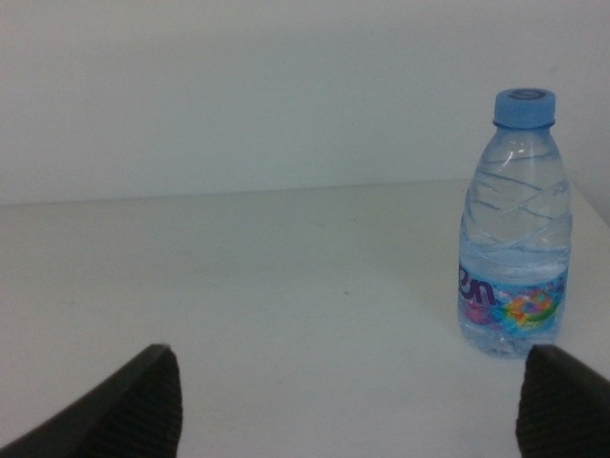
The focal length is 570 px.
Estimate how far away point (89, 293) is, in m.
0.494
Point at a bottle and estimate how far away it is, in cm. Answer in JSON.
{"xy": [517, 220], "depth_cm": 33.4}
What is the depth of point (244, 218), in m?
0.604
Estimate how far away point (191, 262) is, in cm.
52.9
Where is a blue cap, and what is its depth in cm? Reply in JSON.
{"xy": [526, 103], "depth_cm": 31.1}
